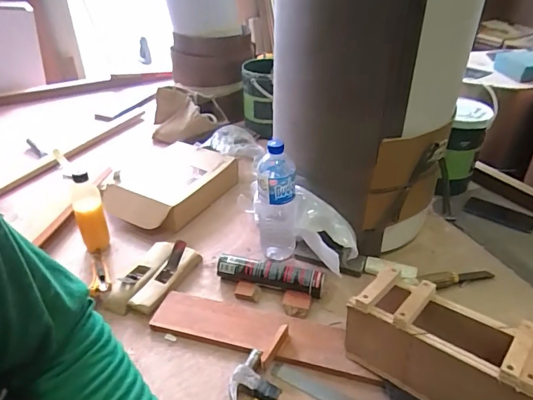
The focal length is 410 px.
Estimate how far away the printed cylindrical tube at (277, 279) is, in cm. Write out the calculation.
Opposite edges: (217, 263), (323, 285)
Real size: about 21.5 cm
Size in the image = sqrt((323 - 217)^2 + (285 - 263)^2) = 108 px
Distance = focal length * real size / size in the image = 410 * 21.5 / 108 = 81.6 cm
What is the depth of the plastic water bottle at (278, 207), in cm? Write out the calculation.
Opposite edges: (275, 139), (275, 260)
Real size: about 24.2 cm
Size in the image = 260 - 139 = 121 px
Distance = focal length * real size / size in the image = 410 * 24.2 / 121 = 82.0 cm
